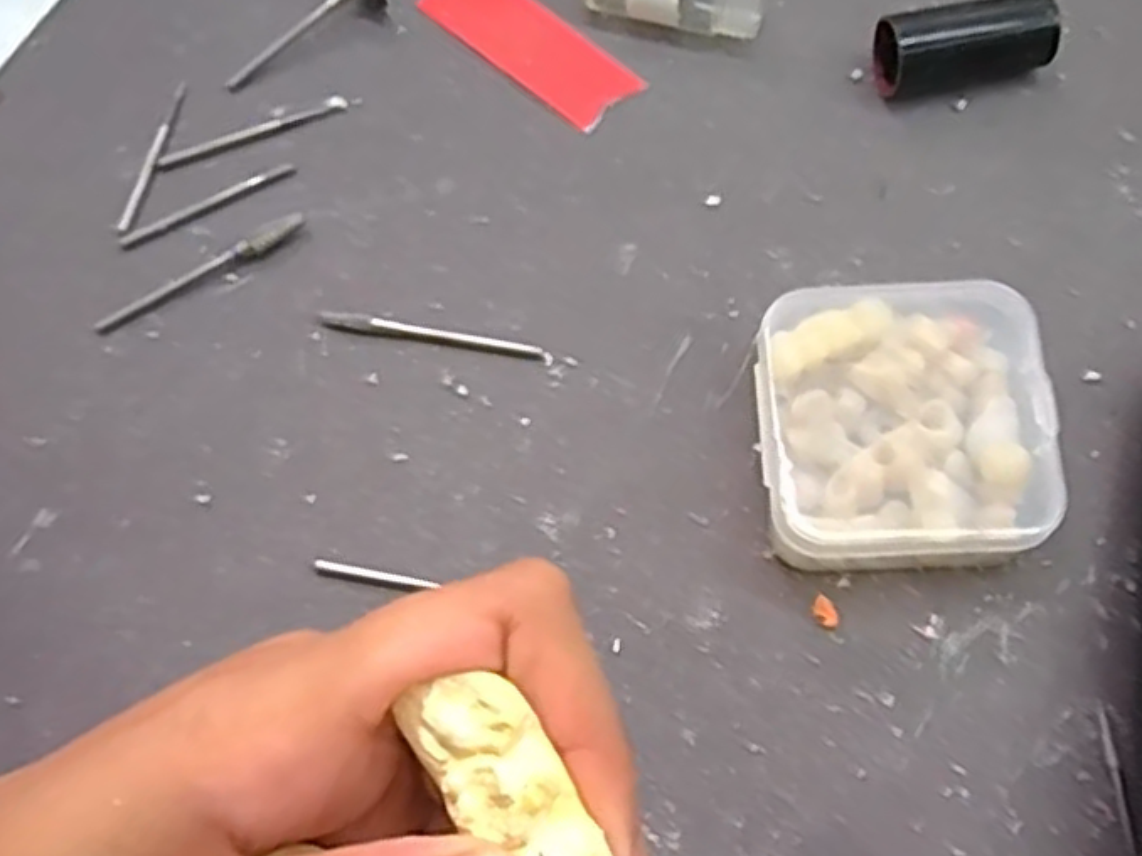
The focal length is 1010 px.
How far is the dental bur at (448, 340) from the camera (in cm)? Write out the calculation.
Opposite edges: (317, 318), (547, 352)
True span ≈ 5.1 cm
Apparent span = √((547 - 317)² + (352 - 318)²) = 232 px
Depth = focal length · true span / apparent span = 1010 · 5.1 / 232 = 22.2 cm
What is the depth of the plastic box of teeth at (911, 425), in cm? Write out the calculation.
Opposite edges: (757, 425), (1059, 425)
True span ≈ 6.2 cm
Apparent span = 1059 - 757 = 302 px
Depth = focal length · true span / apparent span = 1010 · 6.2 / 302 = 20.7 cm
